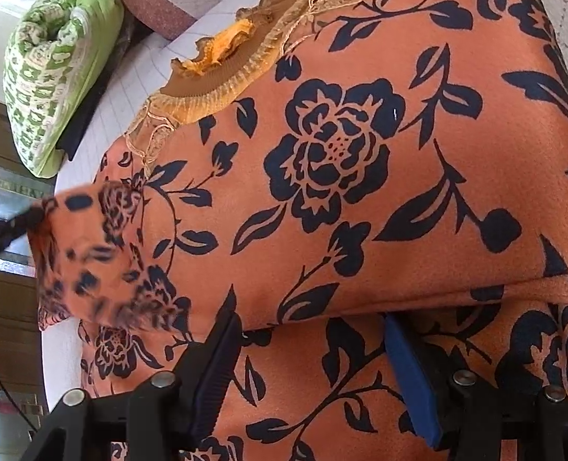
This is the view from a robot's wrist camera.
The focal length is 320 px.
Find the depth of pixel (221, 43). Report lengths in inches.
9.1 in
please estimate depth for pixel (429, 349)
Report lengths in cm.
8.7 cm
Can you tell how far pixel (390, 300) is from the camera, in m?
0.106 m
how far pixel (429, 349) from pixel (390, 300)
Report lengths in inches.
0.9 in
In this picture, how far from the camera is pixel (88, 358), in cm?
29.8 cm
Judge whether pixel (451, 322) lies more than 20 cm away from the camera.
No
